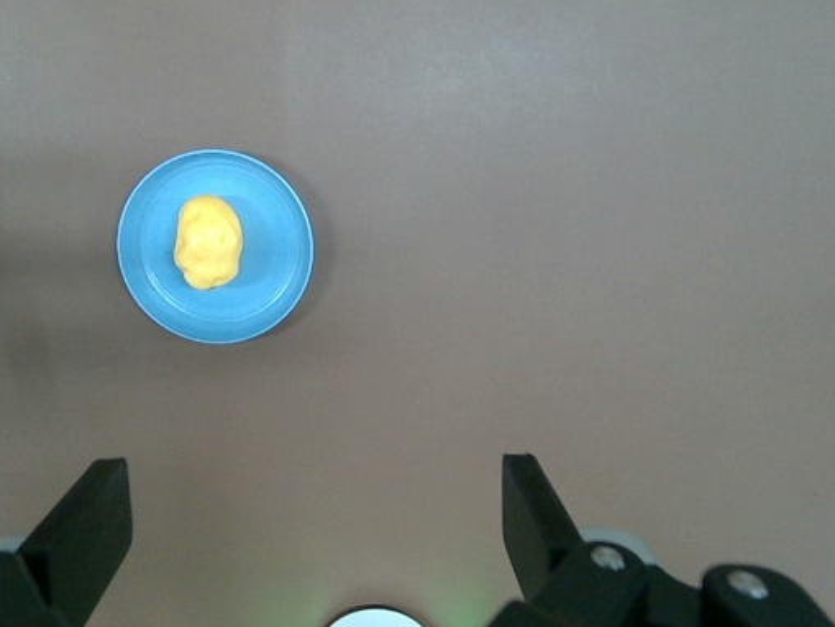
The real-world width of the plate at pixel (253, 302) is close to 0.198 m.
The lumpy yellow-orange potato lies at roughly 0.612 m from the camera.
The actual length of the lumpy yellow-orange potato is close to 0.092 m.
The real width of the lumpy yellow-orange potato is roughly 0.064 m.
